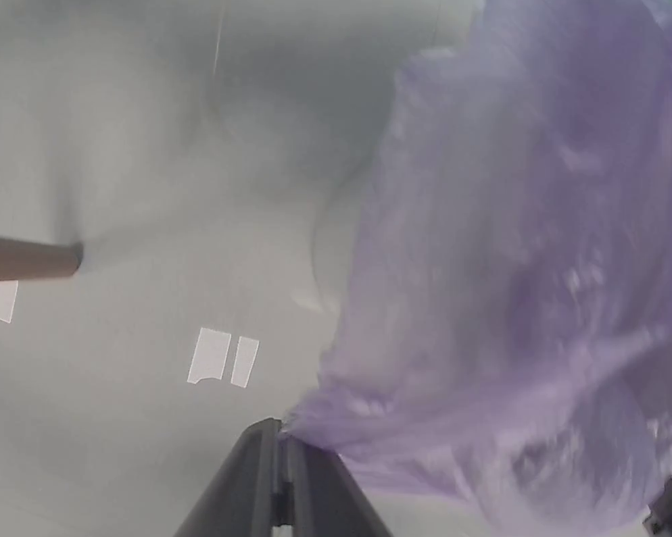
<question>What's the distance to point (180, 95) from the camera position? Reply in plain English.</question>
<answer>It's roughly 26.7 centimetres from the lens.</answer>
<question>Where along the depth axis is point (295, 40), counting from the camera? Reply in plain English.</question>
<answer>It's 29.5 centimetres away.</answer>
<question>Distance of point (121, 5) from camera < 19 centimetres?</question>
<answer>No</answer>
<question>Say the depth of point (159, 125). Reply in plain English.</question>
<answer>26.4 centimetres.</answer>
